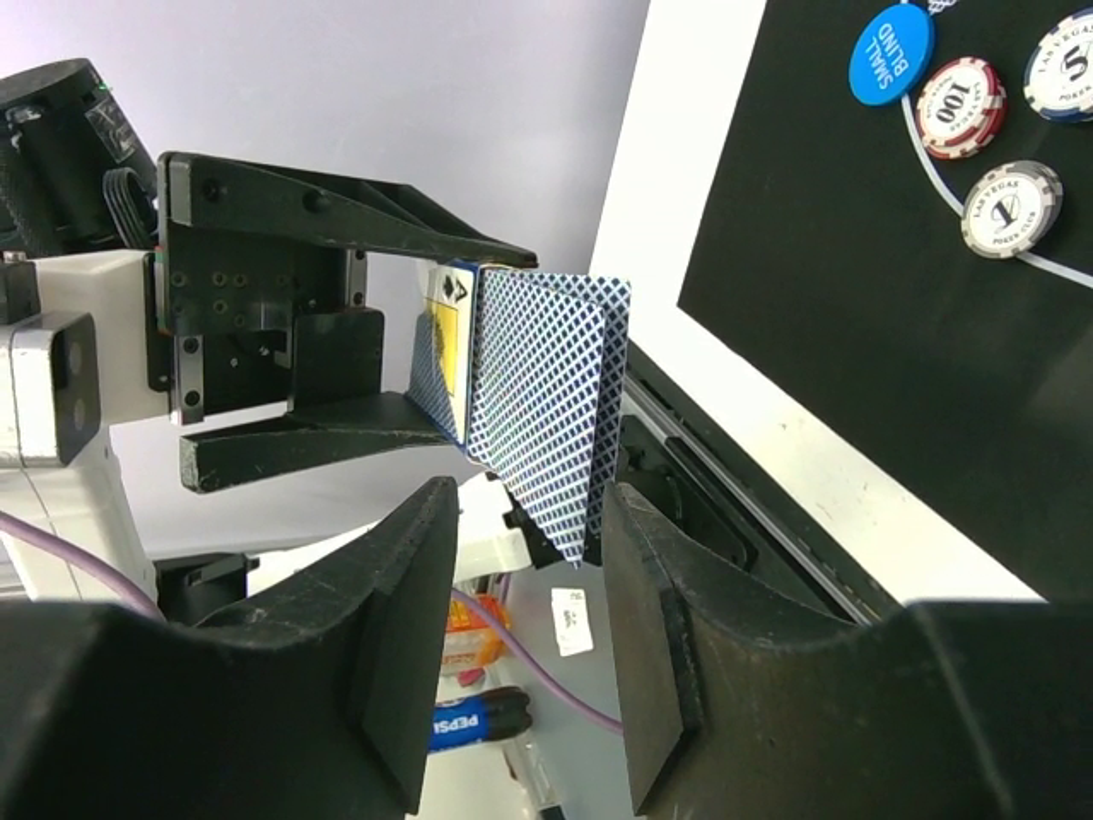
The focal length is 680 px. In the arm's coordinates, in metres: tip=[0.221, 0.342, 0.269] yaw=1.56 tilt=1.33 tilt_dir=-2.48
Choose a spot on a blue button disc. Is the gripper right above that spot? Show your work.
Blue button disc: pixel (894, 50)
Where the gripper would land: right of the picture
Offset right in the picture ≈ -0.122 m
Offset up in the picture ≈ 0.211 m
Picture right, in the arm's axes = (cos(yaw), sin(yaw)) = (cos(1.56), sin(1.56)) = (0.011, 1.000)
Picture up, in the arm's axes = (-sin(yaw), cos(yaw)) = (-1.000, 0.011)
Move = offset right × picture right + offset up × picture up = -0.122 × (0.011, 1.000) + 0.211 × (-1.000, 0.011) = (-0.212, -0.120) m
New position = tip + move = (0.221, 0.342) + (-0.212, -0.120) = (0.009, 0.222) m
Length of the move = √((-0.212)² + (-0.120)²) = 0.244 m
Lined up (within 0.02 m)? 0.244 ≥ 0.02, so no
